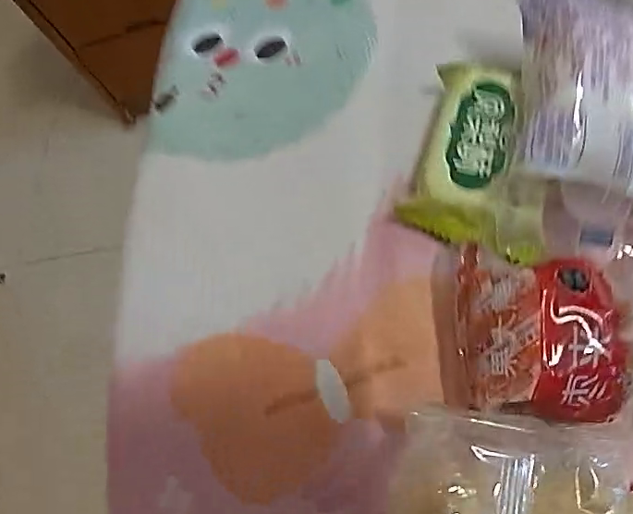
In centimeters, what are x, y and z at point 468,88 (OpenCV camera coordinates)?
(4.8, -5.9, 18.4)

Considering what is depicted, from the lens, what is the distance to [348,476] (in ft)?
0.53

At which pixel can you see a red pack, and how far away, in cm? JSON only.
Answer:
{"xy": [542, 347], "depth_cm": 13.5}

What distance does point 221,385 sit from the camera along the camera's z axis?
0.18 metres

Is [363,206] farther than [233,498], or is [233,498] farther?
[363,206]

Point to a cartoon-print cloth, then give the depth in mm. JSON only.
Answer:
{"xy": [252, 226], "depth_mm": 203}

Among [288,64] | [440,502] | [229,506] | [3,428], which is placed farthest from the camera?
[3,428]

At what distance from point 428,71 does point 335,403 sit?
13.0 centimetres

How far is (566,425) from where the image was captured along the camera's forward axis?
139 mm

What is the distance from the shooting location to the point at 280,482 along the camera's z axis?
0.17 metres

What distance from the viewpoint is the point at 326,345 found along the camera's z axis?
0.590 feet

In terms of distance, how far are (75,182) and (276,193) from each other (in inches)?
42.03

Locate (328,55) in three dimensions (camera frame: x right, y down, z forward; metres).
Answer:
(0.002, -0.085, 0.227)

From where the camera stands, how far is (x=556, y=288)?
0.14 meters

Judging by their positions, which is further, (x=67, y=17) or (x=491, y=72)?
(x=67, y=17)

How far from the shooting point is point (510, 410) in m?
0.14

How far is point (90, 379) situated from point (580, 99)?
97.0 cm

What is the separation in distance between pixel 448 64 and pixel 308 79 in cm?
5.8

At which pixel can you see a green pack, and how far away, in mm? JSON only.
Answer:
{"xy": [472, 144], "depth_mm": 176}

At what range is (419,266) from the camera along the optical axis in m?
0.18
